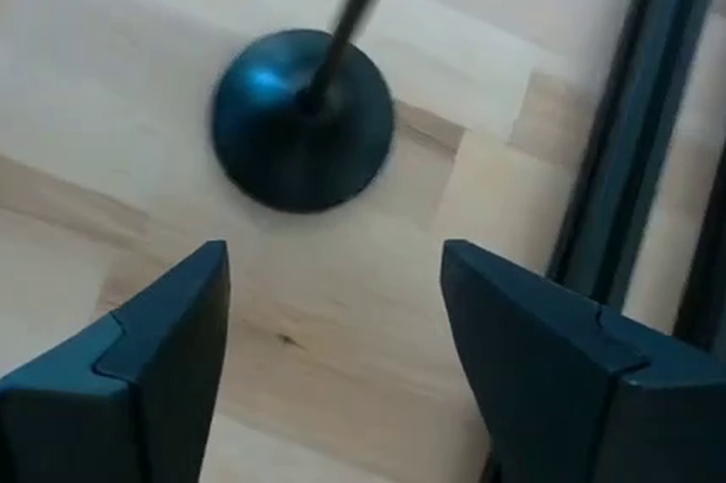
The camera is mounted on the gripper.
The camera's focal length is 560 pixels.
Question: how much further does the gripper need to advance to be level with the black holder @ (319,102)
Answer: Estimated 79 millimeters.

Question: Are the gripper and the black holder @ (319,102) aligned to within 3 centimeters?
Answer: Yep.

